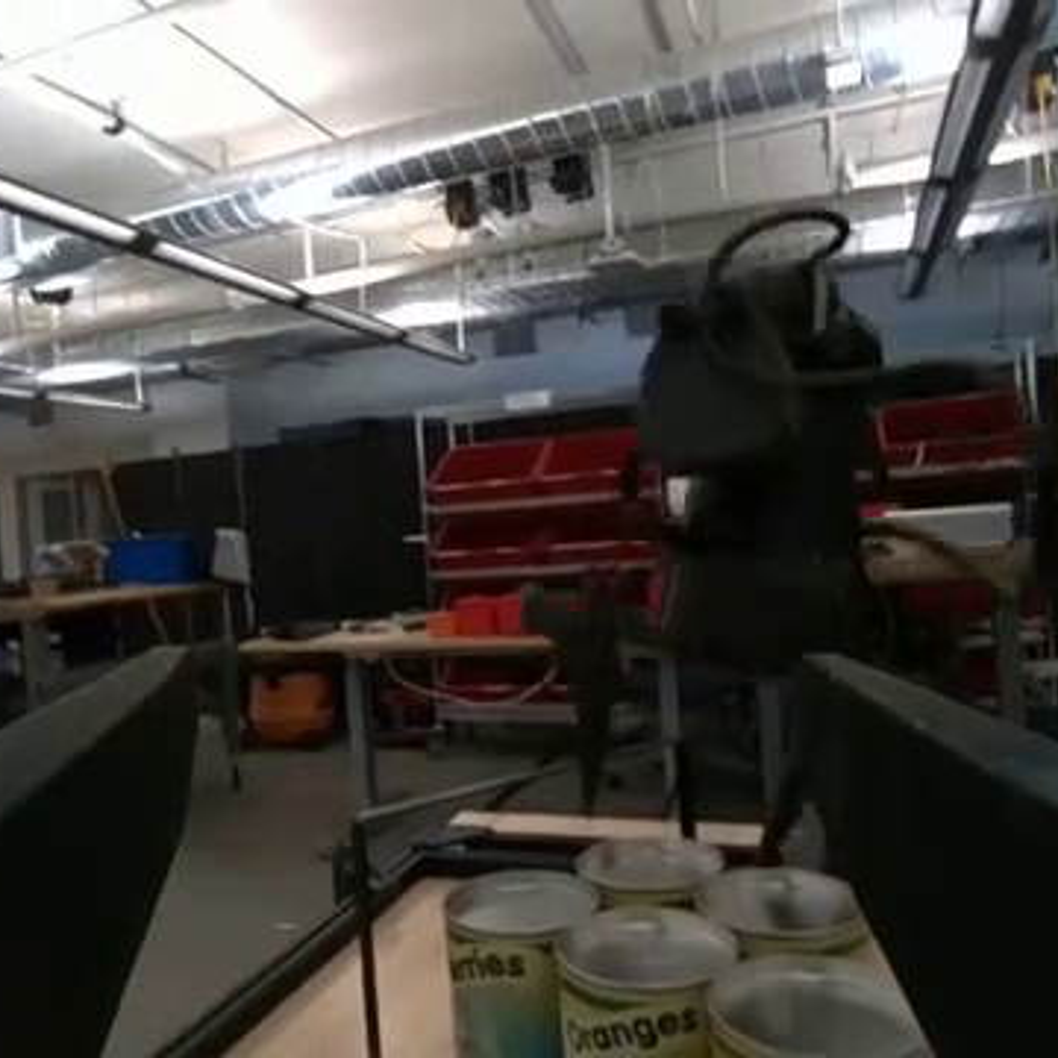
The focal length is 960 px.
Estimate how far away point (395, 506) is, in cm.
504.9
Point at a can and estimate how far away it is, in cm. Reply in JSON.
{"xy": [645, 956], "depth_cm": 33.6}
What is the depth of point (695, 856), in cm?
43.1
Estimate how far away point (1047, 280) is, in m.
4.60
